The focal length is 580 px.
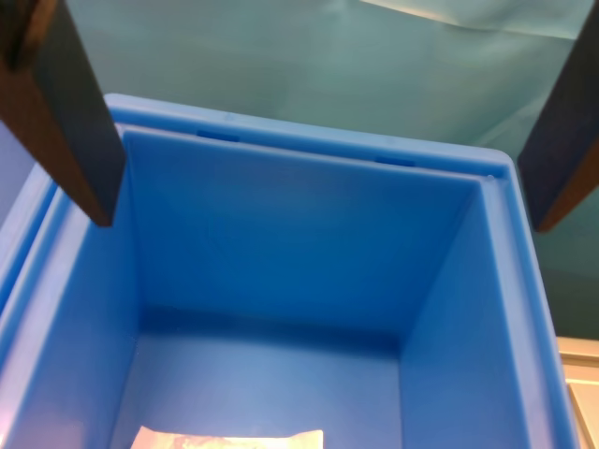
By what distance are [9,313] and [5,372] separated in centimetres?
1.6

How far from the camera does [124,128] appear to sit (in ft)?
0.681

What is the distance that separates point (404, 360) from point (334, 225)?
0.088 meters

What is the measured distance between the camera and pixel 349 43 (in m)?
0.394

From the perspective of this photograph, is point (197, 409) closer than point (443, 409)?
No

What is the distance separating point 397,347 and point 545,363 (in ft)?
0.427

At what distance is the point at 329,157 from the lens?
217mm

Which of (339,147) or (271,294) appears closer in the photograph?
(339,147)

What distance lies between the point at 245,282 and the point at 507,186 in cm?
12.7

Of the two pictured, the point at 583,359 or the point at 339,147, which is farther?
the point at 583,359

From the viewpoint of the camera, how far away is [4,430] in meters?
0.135

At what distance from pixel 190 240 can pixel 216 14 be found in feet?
0.646

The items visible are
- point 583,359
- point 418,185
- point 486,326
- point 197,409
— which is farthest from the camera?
point 583,359

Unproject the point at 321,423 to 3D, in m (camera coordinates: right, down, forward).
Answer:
(0.009, 0.093, 0.269)

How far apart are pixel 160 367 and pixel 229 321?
0.133 feet

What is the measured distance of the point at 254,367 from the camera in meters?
0.281

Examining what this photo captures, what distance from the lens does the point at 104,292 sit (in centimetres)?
20.6

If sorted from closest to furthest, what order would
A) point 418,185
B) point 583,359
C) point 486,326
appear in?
point 486,326 < point 418,185 < point 583,359

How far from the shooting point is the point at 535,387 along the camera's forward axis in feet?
0.558

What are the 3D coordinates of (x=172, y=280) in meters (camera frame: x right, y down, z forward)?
(-0.062, 0.027, 0.277)

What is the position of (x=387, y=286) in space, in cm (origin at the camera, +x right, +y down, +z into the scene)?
(4.0, 3.0, 27.5)

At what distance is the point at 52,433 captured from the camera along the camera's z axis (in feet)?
0.545

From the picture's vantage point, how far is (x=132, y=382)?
0.267 m
